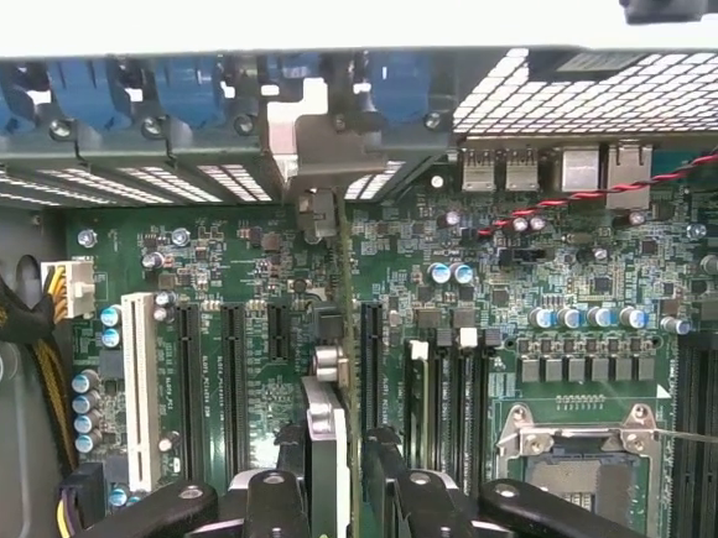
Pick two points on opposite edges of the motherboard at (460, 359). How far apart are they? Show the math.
True size ≈ 27.8 cm
Edge pixels: (74, 358), (682, 361)
Size in pixels = √((682 − 74)² + (361 − 358)²) = 608 px
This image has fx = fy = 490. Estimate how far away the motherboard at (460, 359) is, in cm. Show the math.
Distance from the camera = focal length × true size / size in pixels = 490 × 27.8 / 608 = 22.4 cm
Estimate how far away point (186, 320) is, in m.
0.214
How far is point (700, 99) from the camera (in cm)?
14.1
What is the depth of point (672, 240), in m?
0.217
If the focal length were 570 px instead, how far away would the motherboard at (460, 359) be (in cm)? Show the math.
Distance from the camera = focal length × true size / size in pixels = 570 × 27.8 / 608 = 26.1 cm
